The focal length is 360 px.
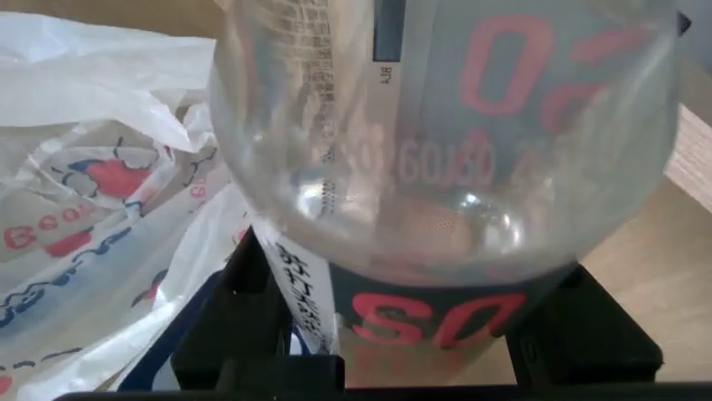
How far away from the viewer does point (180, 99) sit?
0.250 m

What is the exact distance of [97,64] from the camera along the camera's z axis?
0.739ft

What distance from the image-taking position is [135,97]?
0.779 ft

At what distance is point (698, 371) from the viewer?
0.343m

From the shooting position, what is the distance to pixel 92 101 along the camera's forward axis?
238mm

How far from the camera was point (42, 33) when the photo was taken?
8.42 inches

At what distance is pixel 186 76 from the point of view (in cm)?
23.7

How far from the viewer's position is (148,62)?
22.8cm

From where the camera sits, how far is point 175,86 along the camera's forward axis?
240 mm

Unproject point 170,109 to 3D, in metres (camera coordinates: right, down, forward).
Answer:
(-0.130, -0.064, 0.255)
